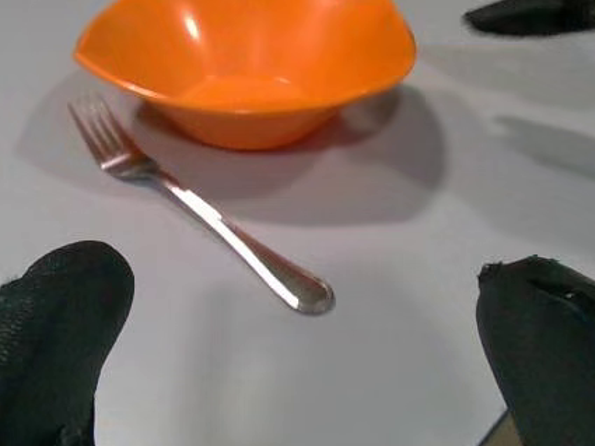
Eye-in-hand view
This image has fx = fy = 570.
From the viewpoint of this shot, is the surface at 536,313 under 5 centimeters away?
no
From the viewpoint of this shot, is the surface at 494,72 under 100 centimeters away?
yes
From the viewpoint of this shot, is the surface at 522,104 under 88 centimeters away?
yes
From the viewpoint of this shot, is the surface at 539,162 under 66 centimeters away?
yes
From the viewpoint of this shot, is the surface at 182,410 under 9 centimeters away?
no
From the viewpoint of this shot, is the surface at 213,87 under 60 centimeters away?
yes
